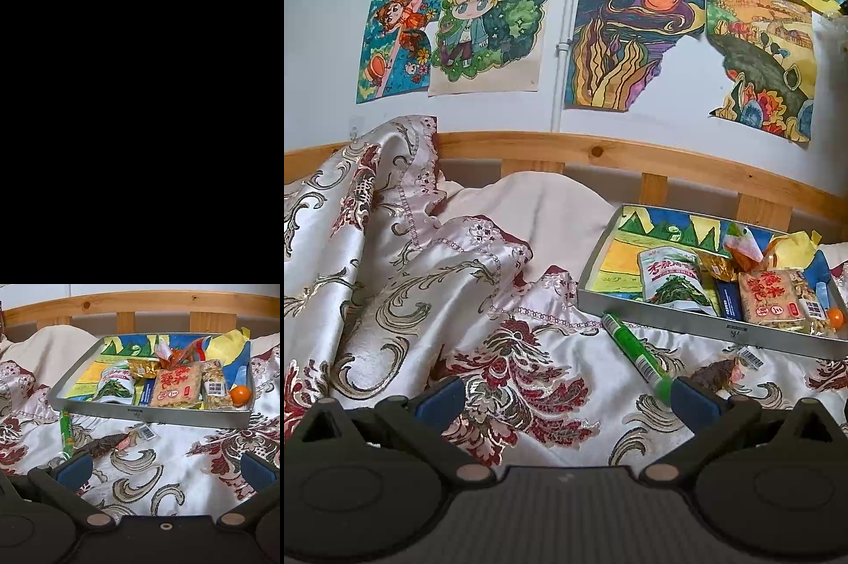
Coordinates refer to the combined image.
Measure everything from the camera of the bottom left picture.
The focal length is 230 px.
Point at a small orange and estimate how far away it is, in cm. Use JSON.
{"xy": [240, 395], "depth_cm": 32.4}
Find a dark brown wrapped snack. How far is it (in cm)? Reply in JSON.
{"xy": [105, 446], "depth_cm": 29.5}
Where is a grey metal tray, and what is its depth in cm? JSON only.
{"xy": [181, 416], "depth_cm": 32.1}
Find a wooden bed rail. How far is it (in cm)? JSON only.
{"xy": [164, 301], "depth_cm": 53.1}
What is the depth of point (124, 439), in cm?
31.1
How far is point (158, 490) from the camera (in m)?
0.193
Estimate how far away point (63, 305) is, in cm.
55.5
